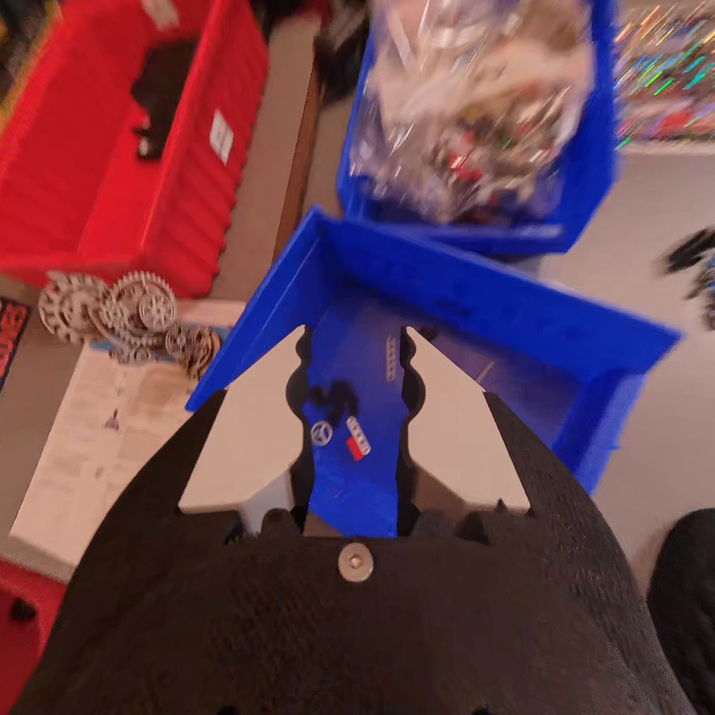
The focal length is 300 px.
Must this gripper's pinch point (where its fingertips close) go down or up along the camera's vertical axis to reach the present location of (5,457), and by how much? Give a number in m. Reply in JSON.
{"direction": "down", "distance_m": 0.135}

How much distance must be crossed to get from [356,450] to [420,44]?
399mm

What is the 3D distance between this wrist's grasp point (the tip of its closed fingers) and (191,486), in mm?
103

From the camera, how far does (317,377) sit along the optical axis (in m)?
0.332

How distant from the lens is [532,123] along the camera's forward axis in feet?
0.802

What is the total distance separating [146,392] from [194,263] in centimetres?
15.4

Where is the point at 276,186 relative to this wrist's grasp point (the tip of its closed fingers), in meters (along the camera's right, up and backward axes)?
(-0.100, 0.196, -0.216)

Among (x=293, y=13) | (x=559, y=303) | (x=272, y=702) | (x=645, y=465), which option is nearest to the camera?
(x=272, y=702)

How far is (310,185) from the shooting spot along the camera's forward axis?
40.7 centimetres

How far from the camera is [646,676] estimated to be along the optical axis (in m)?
0.042

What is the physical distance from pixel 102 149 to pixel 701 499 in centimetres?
79.5

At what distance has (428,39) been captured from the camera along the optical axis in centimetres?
28.7

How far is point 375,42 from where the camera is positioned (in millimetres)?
285

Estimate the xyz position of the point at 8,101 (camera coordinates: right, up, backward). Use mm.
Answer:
(-454, 332, -390)

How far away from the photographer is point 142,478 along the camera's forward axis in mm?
67

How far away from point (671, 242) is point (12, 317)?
2.518 ft

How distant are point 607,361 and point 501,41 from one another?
0.973 ft

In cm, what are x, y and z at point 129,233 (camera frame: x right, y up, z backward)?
(-30.9, 16.8, -40.6)

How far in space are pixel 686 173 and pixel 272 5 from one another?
58.9 cm

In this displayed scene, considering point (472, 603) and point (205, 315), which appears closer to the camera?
point (472, 603)

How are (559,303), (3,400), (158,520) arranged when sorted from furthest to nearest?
(3,400) > (559,303) > (158,520)

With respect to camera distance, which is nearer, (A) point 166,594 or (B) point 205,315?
(A) point 166,594

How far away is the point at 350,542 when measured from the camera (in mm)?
53

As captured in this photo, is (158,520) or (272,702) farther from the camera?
(158,520)

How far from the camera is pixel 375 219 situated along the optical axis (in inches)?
13.59

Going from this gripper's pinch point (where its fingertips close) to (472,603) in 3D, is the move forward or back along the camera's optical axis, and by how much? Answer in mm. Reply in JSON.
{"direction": "back", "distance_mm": 107}

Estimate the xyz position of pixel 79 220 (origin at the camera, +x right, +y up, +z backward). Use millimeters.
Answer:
(-387, 191, -418)
